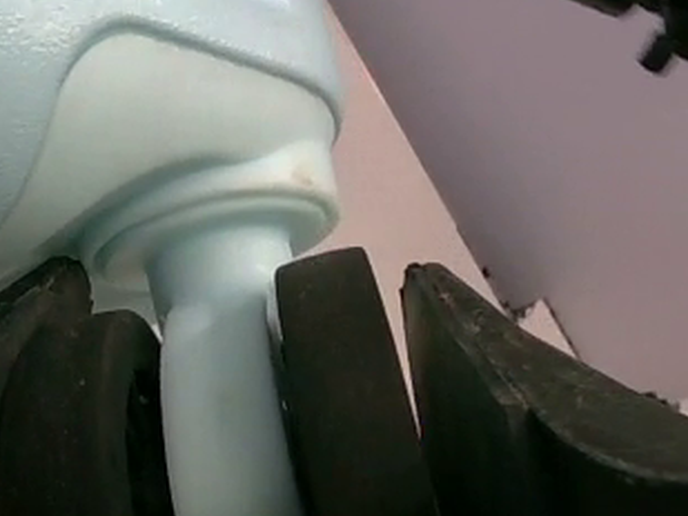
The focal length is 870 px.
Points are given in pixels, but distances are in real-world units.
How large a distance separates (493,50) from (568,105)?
74 mm

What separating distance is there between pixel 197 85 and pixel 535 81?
0.589 meters

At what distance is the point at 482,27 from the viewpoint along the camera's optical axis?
0.688m

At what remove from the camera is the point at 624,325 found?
0.720 m

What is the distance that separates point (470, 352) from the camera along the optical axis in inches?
4.04

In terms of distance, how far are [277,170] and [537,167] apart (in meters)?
0.590

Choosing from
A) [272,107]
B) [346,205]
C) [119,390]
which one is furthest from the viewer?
[346,205]

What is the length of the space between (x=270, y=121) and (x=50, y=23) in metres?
0.039

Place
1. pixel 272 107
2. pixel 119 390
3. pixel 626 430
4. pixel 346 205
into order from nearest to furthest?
pixel 626 430, pixel 119 390, pixel 272 107, pixel 346 205

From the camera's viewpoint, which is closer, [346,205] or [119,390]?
[119,390]

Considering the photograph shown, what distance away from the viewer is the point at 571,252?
2.357 ft

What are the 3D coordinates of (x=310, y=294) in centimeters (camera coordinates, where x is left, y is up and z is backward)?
(0.5, -0.5, -11.7)

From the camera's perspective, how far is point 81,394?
10.2 centimetres

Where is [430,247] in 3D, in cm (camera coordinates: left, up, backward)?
(-6.4, 1.0, -65.9)

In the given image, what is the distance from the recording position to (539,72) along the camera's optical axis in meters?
0.680

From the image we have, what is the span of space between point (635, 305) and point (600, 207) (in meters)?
0.085

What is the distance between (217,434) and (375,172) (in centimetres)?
52.9

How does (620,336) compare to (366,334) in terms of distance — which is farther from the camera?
(620,336)

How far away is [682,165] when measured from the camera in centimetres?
65.8

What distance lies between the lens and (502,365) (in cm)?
9.7

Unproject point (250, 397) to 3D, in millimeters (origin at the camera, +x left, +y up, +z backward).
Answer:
(13, -19, -119)

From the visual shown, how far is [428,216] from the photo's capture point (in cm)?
67.6

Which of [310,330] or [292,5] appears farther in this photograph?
[292,5]
